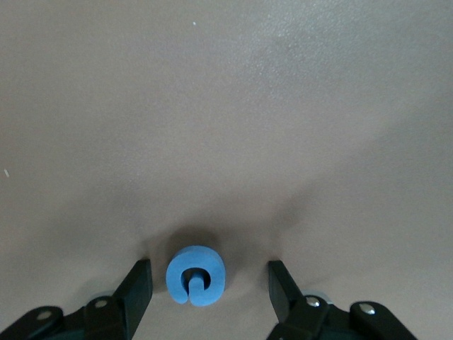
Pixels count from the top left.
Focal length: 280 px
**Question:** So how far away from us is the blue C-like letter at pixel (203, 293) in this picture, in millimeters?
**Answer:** about 144 millimeters

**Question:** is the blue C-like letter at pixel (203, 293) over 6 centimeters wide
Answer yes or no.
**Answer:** no

